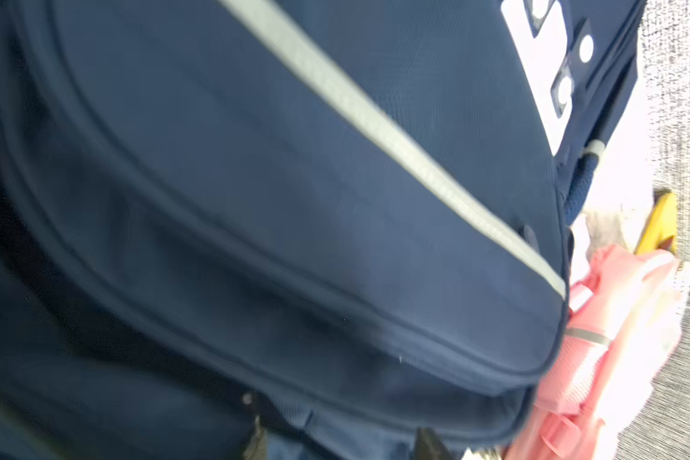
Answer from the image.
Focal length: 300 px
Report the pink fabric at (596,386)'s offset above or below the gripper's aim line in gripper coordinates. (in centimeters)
It's 15.0 cm down in the gripper's frame.

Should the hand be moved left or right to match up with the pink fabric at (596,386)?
Right.

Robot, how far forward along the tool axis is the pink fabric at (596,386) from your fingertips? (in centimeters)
That'd be 15.8 cm.

